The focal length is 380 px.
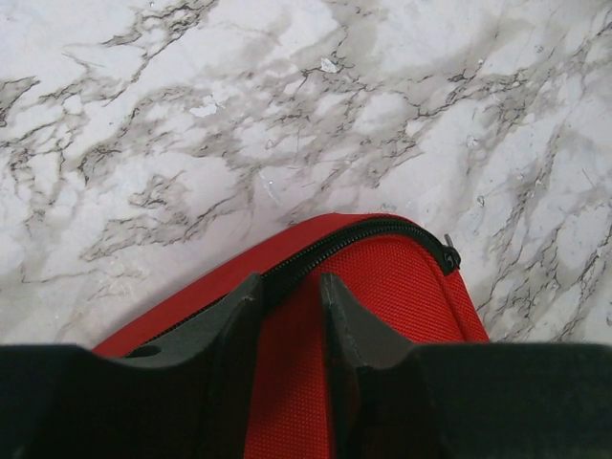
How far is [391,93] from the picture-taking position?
260 mm

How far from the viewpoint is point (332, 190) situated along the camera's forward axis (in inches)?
9.94

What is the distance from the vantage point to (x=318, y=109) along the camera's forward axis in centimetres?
24.7

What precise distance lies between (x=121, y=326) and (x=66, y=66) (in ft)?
0.49

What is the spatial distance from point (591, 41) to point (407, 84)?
0.580ft

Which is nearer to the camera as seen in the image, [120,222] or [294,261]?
[294,261]

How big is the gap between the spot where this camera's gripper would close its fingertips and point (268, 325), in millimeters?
19

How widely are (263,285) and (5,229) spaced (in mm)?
162

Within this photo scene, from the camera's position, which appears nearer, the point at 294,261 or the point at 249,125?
the point at 294,261

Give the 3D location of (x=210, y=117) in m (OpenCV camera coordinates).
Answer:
(-0.060, -0.072, 0.228)

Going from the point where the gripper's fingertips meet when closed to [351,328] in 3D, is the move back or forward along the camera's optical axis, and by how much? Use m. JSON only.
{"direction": "back", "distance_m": 0.060}

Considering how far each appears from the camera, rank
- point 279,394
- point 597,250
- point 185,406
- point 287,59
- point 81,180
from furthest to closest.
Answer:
point 597,250
point 287,59
point 81,180
point 279,394
point 185,406

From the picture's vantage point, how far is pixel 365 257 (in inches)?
6.45

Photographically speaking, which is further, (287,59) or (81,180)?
(287,59)

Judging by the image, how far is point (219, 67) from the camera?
0.747ft

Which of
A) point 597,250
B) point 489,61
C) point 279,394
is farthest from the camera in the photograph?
point 597,250

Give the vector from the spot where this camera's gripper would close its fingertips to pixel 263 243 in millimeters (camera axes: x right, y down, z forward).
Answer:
(-22, -13, 88)

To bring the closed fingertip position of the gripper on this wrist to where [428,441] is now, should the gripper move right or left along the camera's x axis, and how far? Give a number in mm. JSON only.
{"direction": "right", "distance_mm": 18}

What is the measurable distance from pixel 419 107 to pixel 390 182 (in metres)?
0.06

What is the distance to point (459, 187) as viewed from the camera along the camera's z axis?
280 mm

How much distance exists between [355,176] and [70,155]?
173mm

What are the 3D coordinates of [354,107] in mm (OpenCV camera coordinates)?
(30, -86, 253)

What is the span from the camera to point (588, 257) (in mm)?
320

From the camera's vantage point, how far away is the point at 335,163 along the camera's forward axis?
9.91 inches

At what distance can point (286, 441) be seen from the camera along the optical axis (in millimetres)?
146

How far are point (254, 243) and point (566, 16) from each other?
0.31 meters

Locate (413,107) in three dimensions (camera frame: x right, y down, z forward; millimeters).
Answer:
(74, -90, 265)
